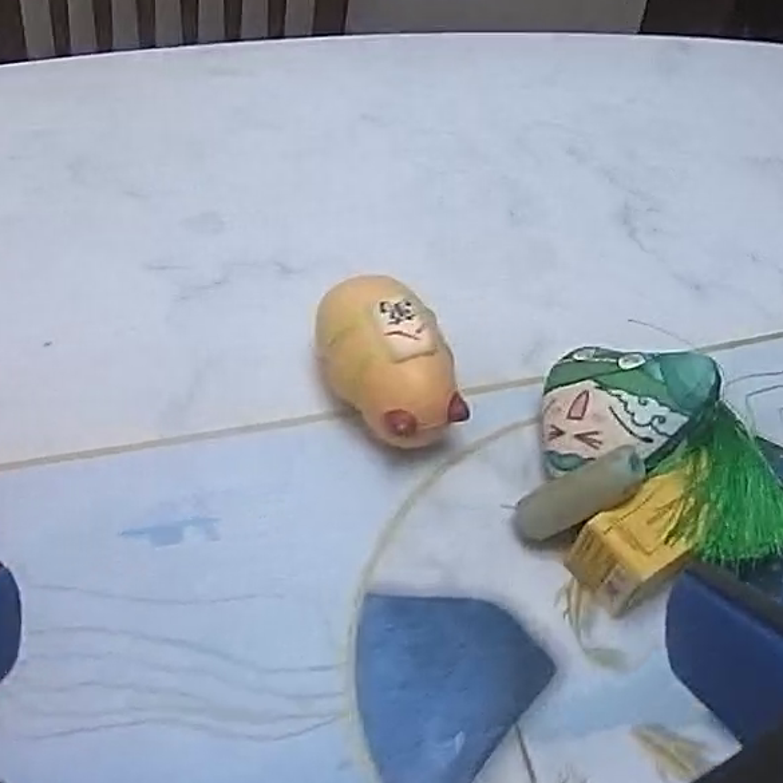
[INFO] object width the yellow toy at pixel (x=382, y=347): 48 mm
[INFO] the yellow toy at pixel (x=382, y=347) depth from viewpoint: 371 mm
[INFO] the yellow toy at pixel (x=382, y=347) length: 72 mm
